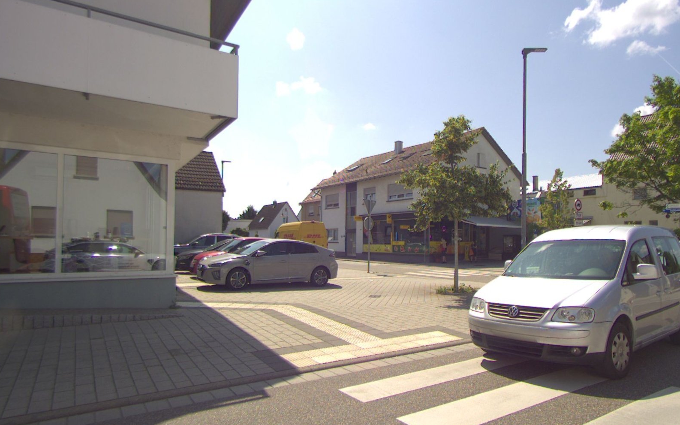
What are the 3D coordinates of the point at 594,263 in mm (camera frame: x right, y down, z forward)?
(4431, 849, 7190)

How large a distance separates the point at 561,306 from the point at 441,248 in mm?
25494

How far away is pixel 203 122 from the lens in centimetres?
817

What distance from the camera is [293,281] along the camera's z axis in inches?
546

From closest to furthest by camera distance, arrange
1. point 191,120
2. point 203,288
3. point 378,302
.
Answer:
point 191,120 → point 378,302 → point 203,288

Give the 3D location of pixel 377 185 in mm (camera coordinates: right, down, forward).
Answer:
(3185, -2192, 35697)

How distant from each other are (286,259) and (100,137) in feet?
20.1

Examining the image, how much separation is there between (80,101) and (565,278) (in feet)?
25.3

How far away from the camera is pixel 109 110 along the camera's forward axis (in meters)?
7.57

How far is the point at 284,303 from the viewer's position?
934cm

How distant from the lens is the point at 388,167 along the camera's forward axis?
34.2 meters

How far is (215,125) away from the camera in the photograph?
8429 mm

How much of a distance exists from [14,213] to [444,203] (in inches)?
452

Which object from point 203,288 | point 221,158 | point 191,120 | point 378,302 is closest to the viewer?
point 191,120

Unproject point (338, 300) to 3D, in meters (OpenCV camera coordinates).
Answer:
(-0.03, 2.00, 9.87)

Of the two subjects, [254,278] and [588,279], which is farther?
[254,278]

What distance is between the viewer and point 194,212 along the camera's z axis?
2184 cm

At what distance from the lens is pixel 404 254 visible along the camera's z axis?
107 feet

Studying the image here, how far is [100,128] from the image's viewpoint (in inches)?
332

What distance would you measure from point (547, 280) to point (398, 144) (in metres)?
36.3

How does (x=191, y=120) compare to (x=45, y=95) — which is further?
(x=191, y=120)

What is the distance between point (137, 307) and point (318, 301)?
3713 millimetres

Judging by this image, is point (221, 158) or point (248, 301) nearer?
point (248, 301)
